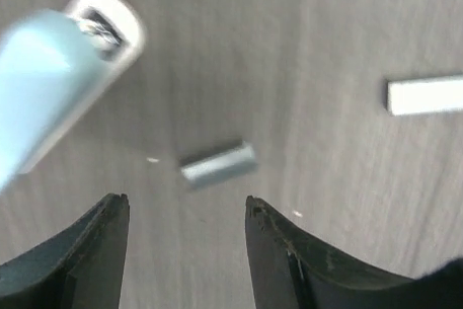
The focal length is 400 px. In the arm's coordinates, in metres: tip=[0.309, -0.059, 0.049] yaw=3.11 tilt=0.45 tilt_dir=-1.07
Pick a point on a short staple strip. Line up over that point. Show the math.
Short staple strip: at (218, 163)
Where the gripper would land: (206, 155)
Error right in the image: about 0.006 m
Error up in the image: about -0.003 m
Image right, in the arm's axes = (cos(yaw), sin(yaw)) = (cos(3.11), sin(3.11)) = (-1.000, 0.032)
Image up, in the arm's axes = (-sin(yaw), cos(yaw)) = (-0.032, -1.000)
Move = error right * image right + error up * image up = 0.006 * (-1.000, 0.032) + (-0.003) * (-0.032, -1.000) = (-0.006, 0.003) m
New position = tip + move = (0.309, -0.059) + (-0.006, 0.003) = (0.303, -0.056) m
Distance to move = sqrt((-0.006)^2 + 0.003^2) = 0.007 m
Lined up before moving (within 0.02 m)? 0.007 < 0.02, so yes
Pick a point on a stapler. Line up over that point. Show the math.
Stapler: at (36, 107)
Where the gripper would land: (206, 155)
Error right in the image: about -0.044 m
Error up in the image: about 0.041 m
Image right, in the arm's axes = (cos(yaw), sin(yaw)) = (cos(3.11), sin(3.11)) = (-1.000, 0.032)
Image up, in the arm's axes = (-sin(yaw), cos(yaw)) = (-0.032, -1.000)
Move = error right * image right + error up * image up = -0.044 * (-1.000, 0.032) + 0.041 * (-0.032, -1.000) = (0.043, -0.042) m
New position = tip + move = (0.309, -0.059) + (0.043, -0.042) = (0.352, -0.101) m
Distance to move = sqrt(0.043^2 + (-0.042)^2) = 0.060 m
Lined up before moving (within 0.02 m)? 0.060 >= 0.02, so no
